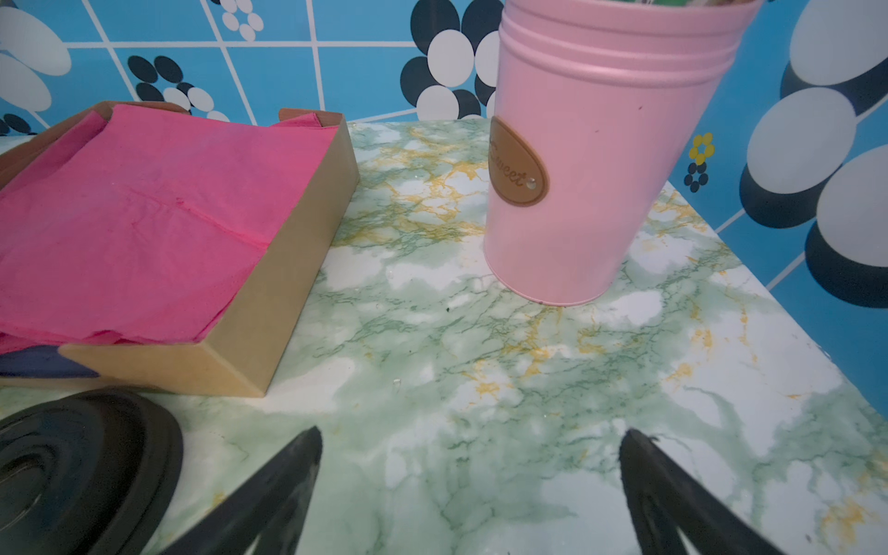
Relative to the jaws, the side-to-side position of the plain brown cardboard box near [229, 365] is 11 cm left.
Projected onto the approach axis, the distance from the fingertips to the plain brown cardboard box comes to 5 cm.
